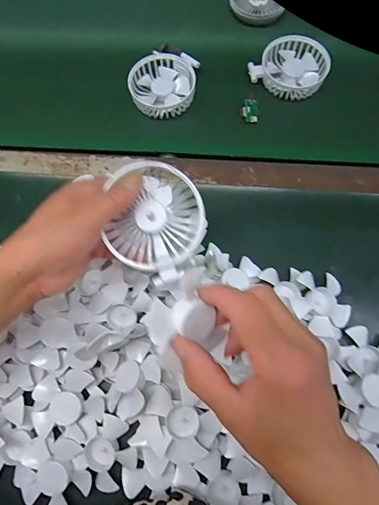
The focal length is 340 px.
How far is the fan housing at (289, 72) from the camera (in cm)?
47.9
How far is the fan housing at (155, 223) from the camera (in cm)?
30.5
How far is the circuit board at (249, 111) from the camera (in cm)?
46.9
